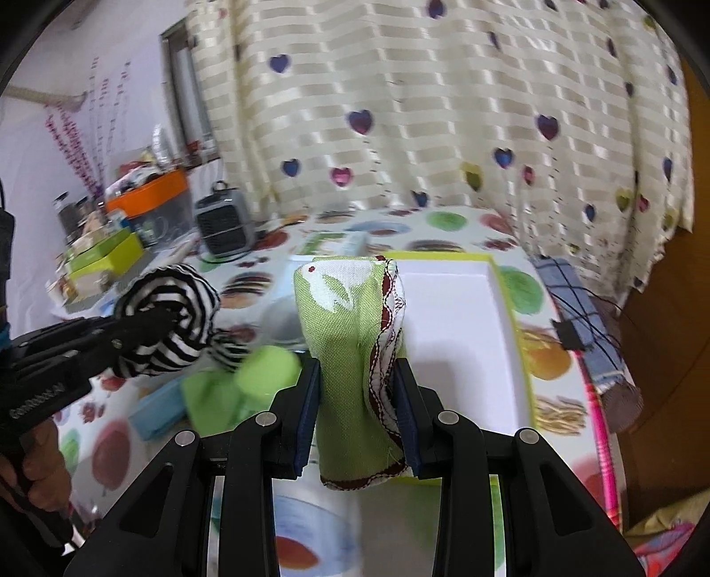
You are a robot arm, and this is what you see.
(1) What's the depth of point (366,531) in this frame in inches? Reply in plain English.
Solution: The camera sees point (366,531) at a depth of 5.5 inches.
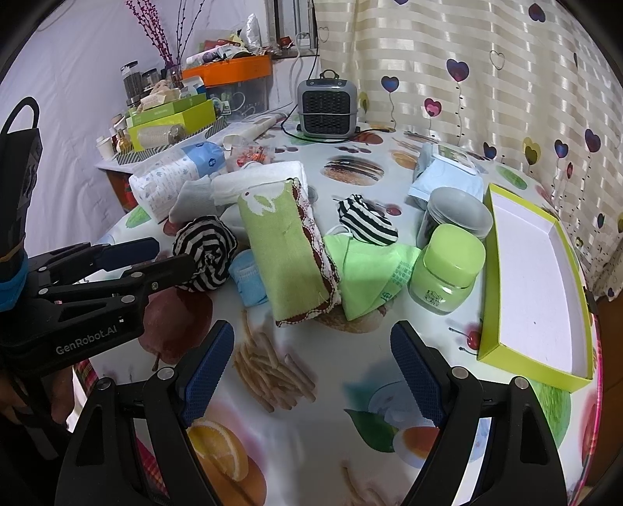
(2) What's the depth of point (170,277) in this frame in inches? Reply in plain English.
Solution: The camera sees point (170,277) at a depth of 5.2 inches.
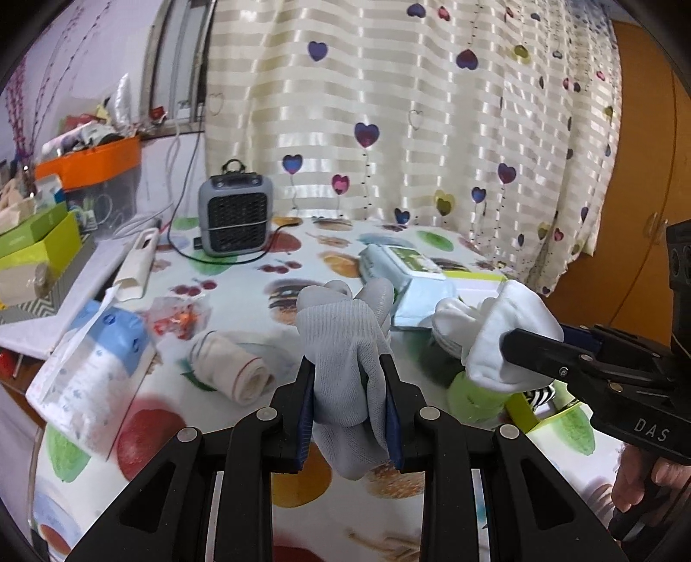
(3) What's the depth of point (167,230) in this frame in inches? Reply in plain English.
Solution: The camera sees point (167,230) at a depth of 18.2 inches.
